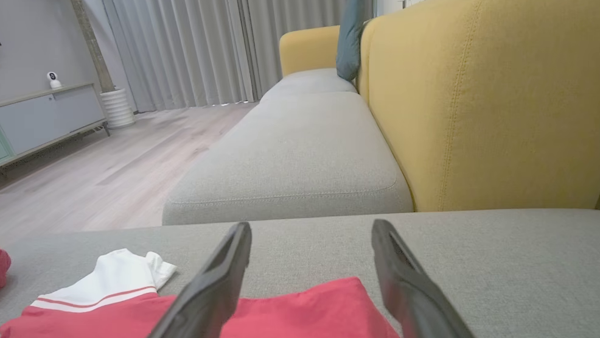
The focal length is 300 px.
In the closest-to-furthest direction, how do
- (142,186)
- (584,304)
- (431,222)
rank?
(584,304)
(431,222)
(142,186)

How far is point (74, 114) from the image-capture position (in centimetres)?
260.7

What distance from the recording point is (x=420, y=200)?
0.61 meters

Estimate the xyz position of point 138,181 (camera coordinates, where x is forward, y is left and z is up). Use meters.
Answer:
(1.769, 0.944, -0.073)

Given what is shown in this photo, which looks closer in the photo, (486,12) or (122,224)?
(486,12)

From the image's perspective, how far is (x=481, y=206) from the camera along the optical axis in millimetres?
524

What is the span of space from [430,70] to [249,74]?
3395mm

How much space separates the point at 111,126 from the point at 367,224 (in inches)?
139.44

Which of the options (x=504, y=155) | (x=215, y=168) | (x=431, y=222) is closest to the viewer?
(x=431, y=222)

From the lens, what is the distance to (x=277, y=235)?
418 millimetres

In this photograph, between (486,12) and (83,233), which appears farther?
(83,233)

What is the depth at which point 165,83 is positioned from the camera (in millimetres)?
3888

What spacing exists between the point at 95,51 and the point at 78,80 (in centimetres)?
33.5

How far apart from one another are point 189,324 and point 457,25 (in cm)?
55.9

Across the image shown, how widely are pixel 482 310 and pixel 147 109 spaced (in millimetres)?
4429

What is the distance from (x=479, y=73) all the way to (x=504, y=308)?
0.35 meters

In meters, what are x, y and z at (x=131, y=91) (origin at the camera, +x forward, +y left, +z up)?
(3.961, 2.131, 0.970)

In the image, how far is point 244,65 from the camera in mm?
3671

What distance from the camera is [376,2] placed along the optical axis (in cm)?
311.3

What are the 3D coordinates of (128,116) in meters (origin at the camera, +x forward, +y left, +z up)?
(3.319, 1.833, 0.560)

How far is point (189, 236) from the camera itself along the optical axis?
1.476 feet

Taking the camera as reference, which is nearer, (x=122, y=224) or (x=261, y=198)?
(x=261, y=198)

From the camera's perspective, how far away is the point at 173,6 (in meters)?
3.56
